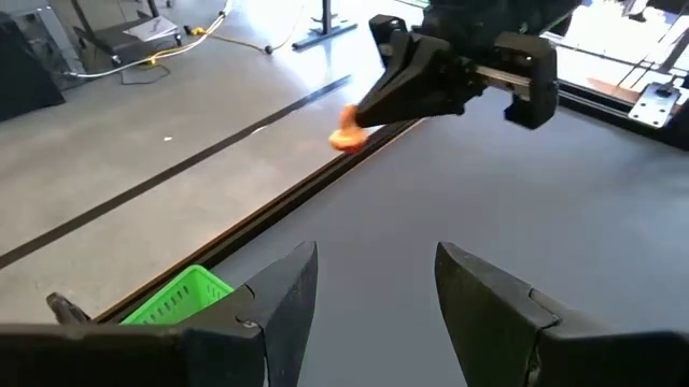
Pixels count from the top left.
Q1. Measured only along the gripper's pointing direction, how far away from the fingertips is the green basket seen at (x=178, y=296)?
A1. 0.174 m

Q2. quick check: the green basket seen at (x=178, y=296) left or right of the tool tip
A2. left

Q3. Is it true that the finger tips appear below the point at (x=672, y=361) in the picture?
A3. no

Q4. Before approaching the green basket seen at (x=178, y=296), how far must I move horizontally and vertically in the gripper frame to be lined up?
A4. left by 0.168 m / down by 0.141 m

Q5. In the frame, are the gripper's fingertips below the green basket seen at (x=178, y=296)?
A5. no

